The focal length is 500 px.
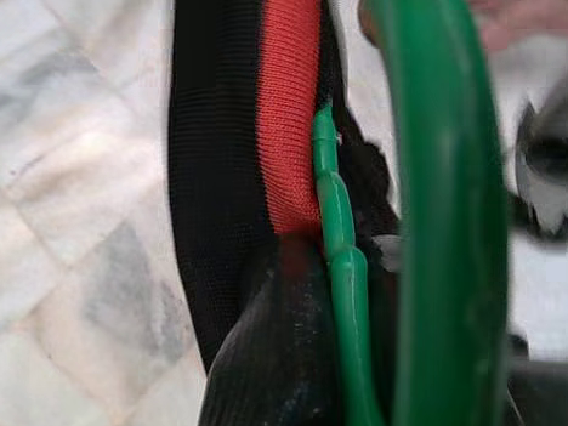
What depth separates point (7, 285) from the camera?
33.13 inches

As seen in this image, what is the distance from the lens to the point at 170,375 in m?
0.787

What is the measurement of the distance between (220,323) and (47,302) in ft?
2.726

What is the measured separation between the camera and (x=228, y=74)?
0.323ft

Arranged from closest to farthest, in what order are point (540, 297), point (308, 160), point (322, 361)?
1. point (322, 361)
2. point (308, 160)
3. point (540, 297)

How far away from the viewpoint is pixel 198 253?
4.13 inches

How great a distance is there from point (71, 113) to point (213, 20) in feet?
2.893

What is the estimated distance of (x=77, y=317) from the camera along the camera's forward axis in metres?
0.819

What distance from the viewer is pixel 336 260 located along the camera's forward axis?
0.071 meters

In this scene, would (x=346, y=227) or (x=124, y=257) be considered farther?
(x=124, y=257)

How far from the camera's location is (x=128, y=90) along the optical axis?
89.0 centimetres

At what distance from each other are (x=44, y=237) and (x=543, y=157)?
0.775 m

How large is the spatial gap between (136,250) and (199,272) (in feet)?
2.509

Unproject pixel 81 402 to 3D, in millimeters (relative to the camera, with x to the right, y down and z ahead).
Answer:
(-328, 307, 793)

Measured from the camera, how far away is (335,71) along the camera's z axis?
10.1 centimetres

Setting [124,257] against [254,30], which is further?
[124,257]

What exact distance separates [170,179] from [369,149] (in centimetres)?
4.3

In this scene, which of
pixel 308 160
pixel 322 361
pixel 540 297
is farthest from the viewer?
pixel 540 297

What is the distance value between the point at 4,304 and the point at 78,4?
560mm

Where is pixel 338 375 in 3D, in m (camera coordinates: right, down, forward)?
(0.007, 0.020, 0.061)

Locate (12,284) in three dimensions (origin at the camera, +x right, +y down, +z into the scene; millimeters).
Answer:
(-463, 123, 841)

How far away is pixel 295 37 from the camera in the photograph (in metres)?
0.097

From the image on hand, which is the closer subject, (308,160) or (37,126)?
(308,160)
